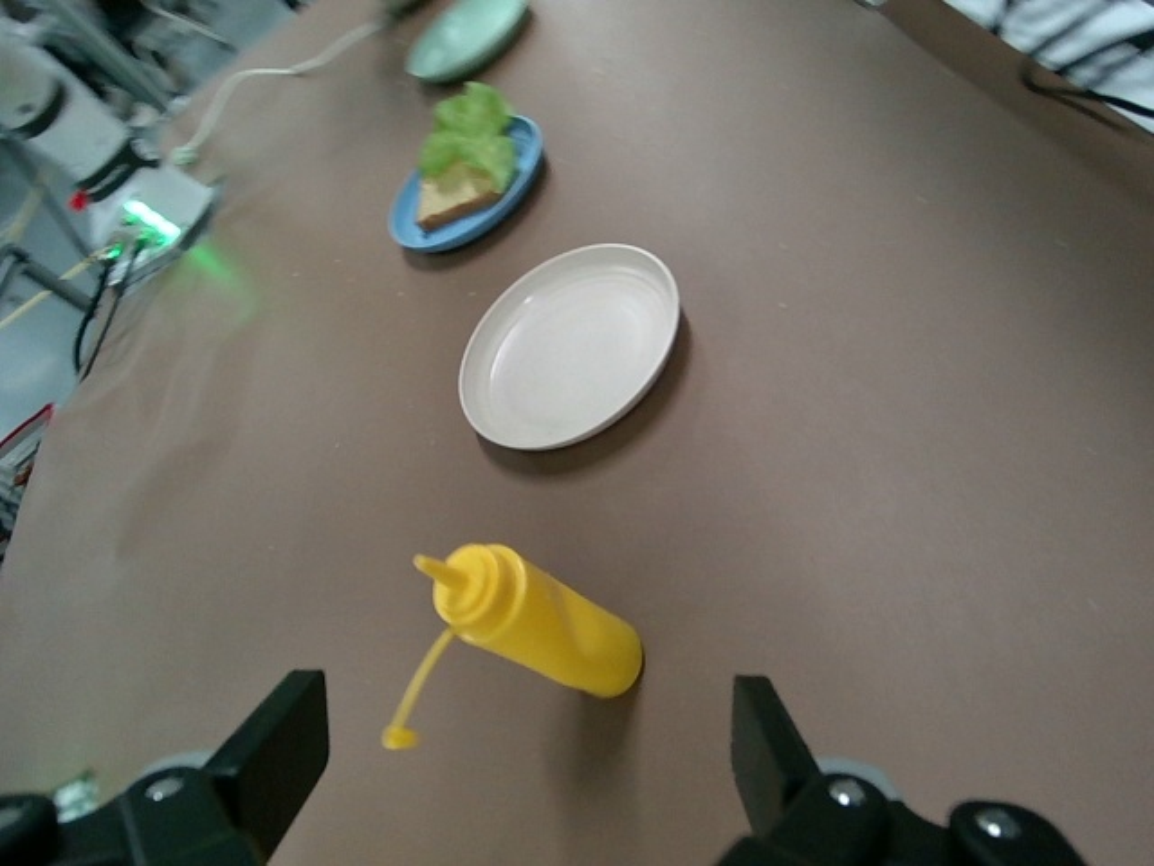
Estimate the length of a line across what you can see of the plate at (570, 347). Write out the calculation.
True size ≈ 19.6 cm
Edge pixels: (482, 435), (657, 260)
Size in the image = √((657 − 482)² + (435 − 260)²) = 247 px
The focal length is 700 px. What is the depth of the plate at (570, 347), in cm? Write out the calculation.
Distance = focal length × true size ÷ size in the image = 700 × 19.6 ÷ 247 = 55.5 cm
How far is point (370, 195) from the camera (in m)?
0.92
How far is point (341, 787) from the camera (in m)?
0.47
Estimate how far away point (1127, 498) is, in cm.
34.1
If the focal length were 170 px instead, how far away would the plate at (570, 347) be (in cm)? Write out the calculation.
Distance = focal length × true size ÷ size in the image = 170 × 19.6 ÷ 247 = 13.5 cm
